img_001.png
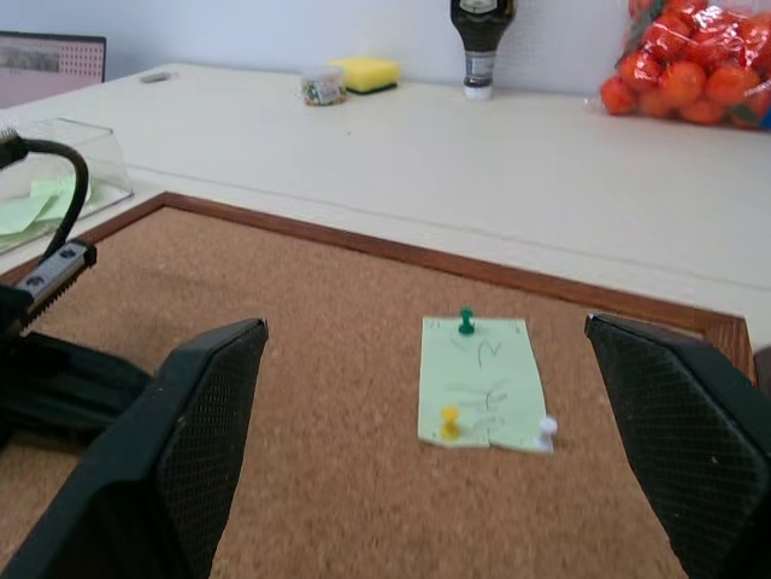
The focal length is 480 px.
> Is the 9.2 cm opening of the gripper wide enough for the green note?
yes
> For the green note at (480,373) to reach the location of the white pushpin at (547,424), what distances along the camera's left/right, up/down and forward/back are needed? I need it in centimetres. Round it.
right 2 cm, down 2 cm and back 3 cm
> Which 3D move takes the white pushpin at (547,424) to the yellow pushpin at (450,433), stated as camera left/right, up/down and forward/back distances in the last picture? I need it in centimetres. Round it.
left 4 cm, down 0 cm and forward 0 cm
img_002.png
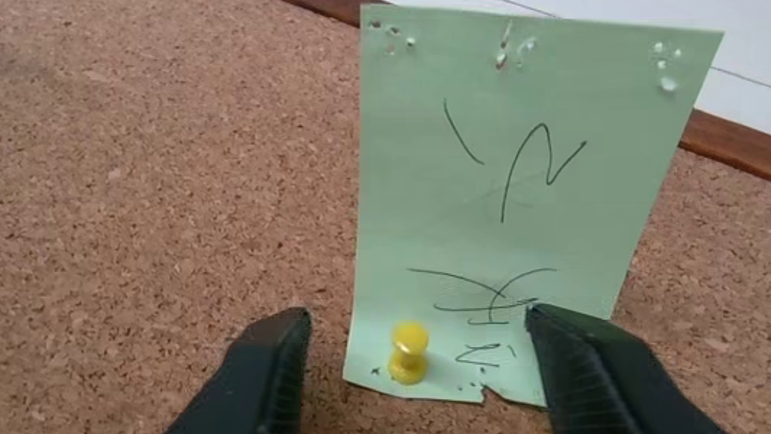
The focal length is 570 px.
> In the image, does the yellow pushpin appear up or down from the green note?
down
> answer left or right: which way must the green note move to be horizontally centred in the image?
left
